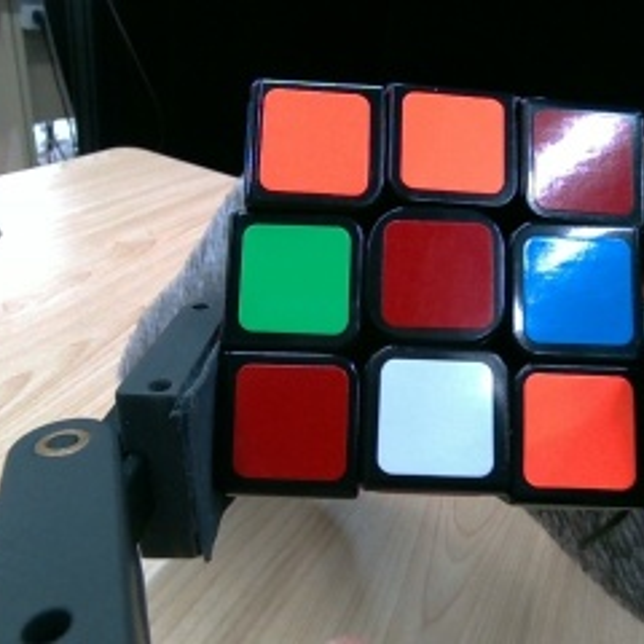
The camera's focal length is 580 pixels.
Prompt: Please check if the scrambled puzzle cube's width goes beyond 30 millimetres. Format: JSON
Response: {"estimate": true}

